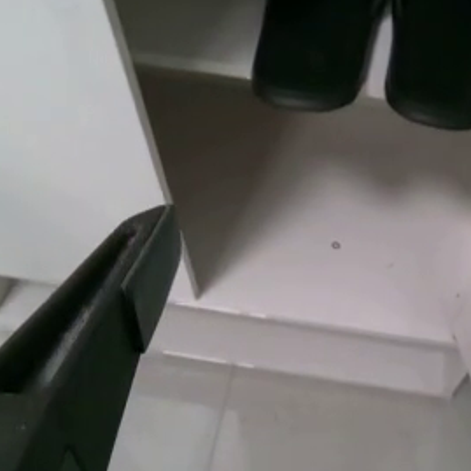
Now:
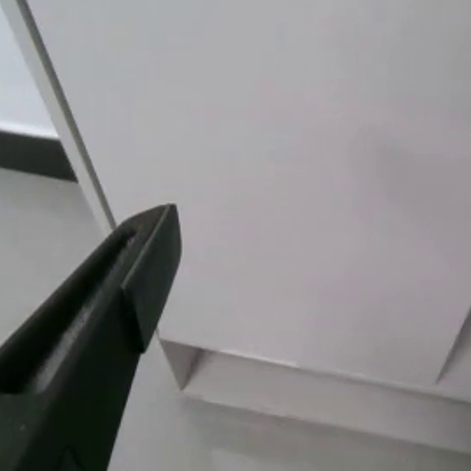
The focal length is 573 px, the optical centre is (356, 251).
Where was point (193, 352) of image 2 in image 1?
[4, 283]
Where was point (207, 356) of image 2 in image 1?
[20, 286]
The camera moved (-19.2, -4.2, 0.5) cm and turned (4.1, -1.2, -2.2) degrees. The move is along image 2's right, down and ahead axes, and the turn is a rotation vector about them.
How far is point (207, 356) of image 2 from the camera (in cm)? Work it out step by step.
Same point in image 1: (20, 286)
Lens distortion: small
Without the rotation = (20, 286) rotated by (-4.1, 1.2, 2.2) degrees = (32, 314)
Disparity in x = 32 - 207 = -175 px
Pixels from centre = 32 - 356 = -324 px
Depth = (focal length * move right - pixels from centre * move ahead) / disparity = (573 * (-19.2) - (-324) * 0.5) / (-175) = (-11001.6 - (-162)) / (-175) = -10839.6 / (-175) = 61.9 cm
